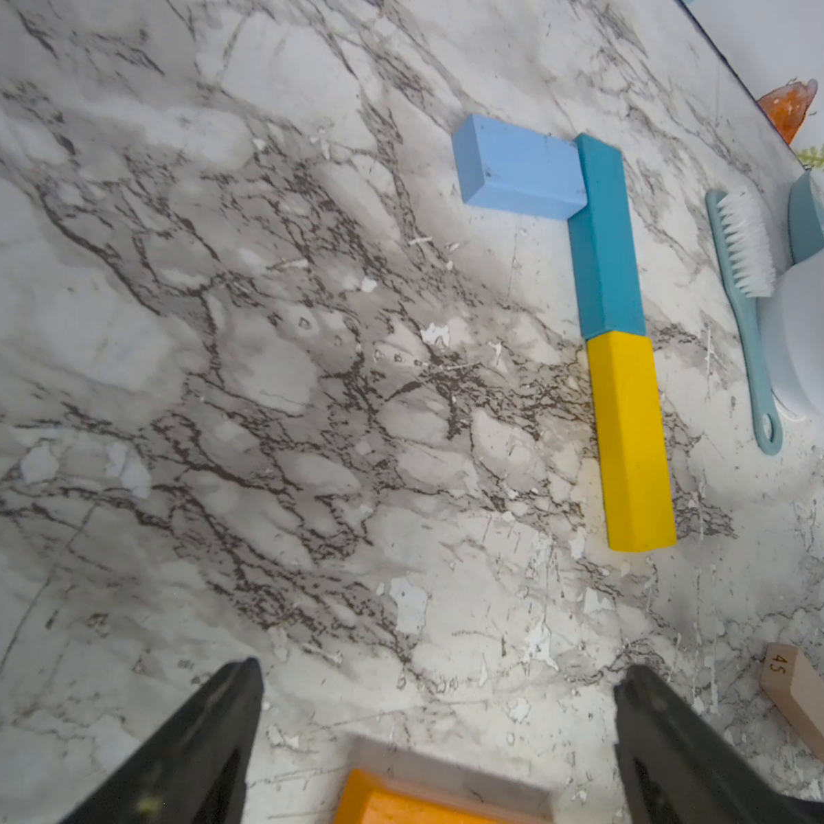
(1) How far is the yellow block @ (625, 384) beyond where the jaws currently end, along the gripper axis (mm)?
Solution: 125 millimeters.
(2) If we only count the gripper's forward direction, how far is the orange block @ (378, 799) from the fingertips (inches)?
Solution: 0.2 inches more.
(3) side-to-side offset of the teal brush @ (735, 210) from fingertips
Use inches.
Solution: It's 7.5 inches right.
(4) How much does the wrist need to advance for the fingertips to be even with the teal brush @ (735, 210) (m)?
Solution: 0.253 meters.
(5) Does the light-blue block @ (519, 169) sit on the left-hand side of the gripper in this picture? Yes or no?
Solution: no
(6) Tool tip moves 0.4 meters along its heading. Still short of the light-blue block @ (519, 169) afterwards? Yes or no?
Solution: no
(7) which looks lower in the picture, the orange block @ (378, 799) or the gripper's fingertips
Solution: The orange block @ (378, 799) is lower in the picture.
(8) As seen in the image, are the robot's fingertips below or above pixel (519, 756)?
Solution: In the image, the robot's fingertips are above pixel (519, 756).
